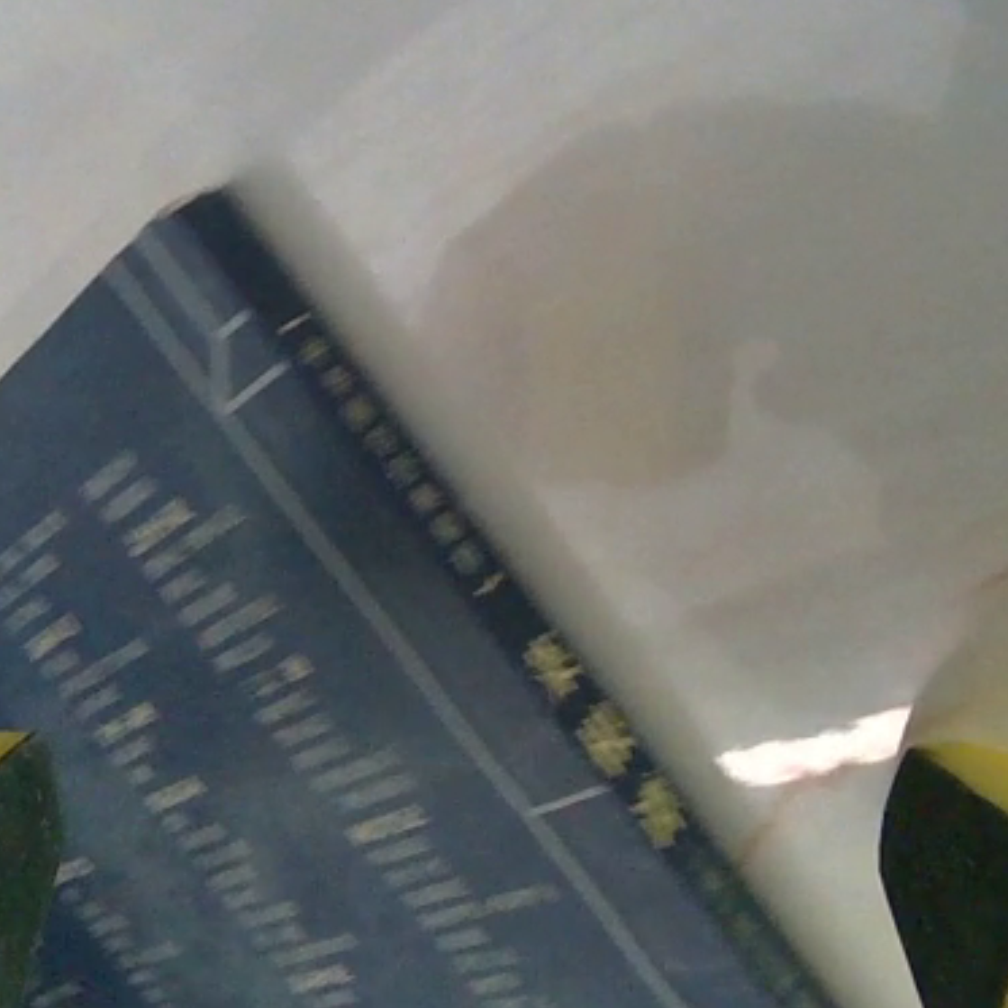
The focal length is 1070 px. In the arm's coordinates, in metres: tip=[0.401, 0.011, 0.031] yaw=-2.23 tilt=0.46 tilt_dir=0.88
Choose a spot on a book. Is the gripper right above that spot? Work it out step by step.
Book: pixel (368, 820)
Where the gripper would land: (514, 723)
Offset right in the picture ≈ -0.016 m
Offset up in the picture ≈ -0.020 m
Picture right, in the arm's axes = (cos(yaw), sin(yaw)) = (cos(-2.23), sin(-2.23)) = (-0.612, -0.790)
Picture up, in the arm's axes = (-sin(yaw), cos(yaw)) = (0.790, -0.612)
Move = offset right · picture right + offset up · picture up = -0.016 · (-0.612, -0.790) + (-0.020) · (0.790, -0.612) = (-0.006, 0.025) m
Target = tip + move = (0.401, 0.011) + (-0.006, 0.025) = (0.395, 0.036) m
Distance to move = √((-0.006)² + 0.025²) = 0.026 m
Lined up (within 0.02 m)? 0.026 ≥ 0.02, so no
